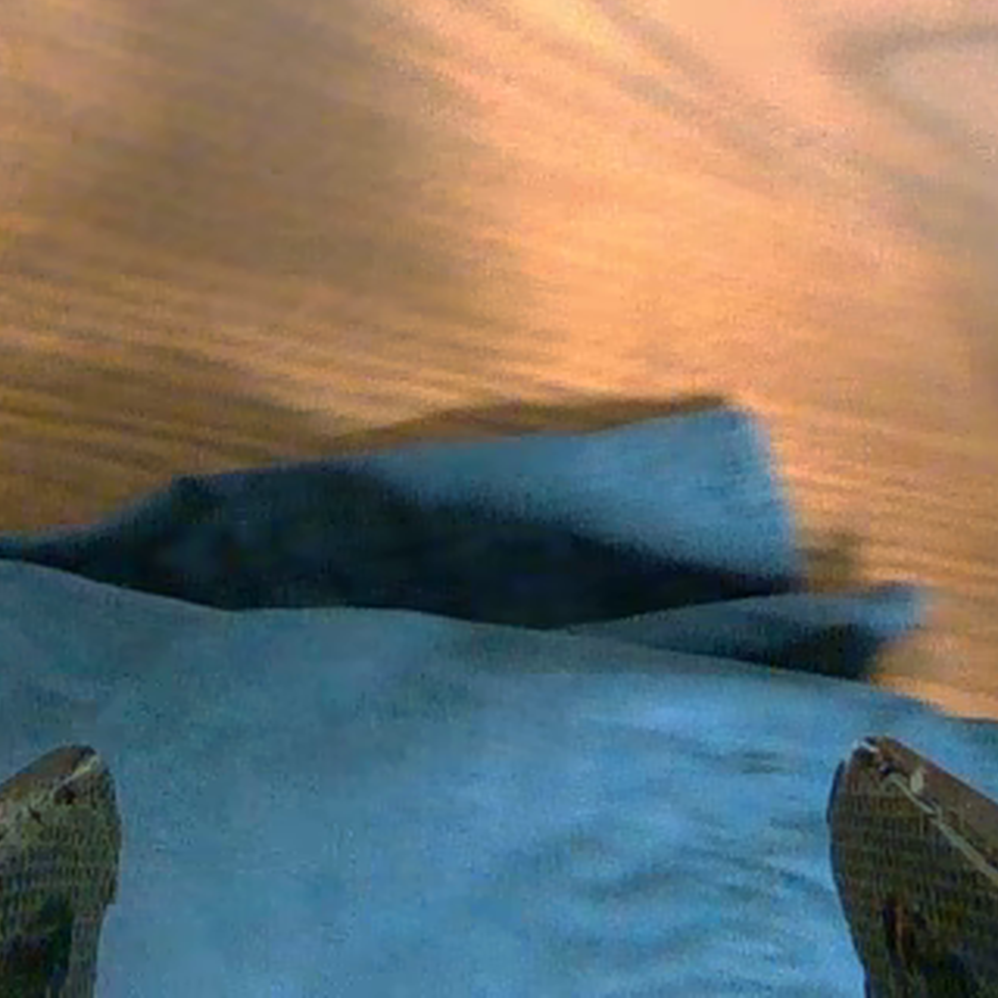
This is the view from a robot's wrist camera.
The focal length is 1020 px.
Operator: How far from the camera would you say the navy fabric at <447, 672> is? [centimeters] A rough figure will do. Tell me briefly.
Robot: About 23 centimetres.
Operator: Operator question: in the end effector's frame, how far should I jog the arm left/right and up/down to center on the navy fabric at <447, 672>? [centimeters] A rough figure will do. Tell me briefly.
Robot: It's 1 centimetre to the left and 8 centimetres down.
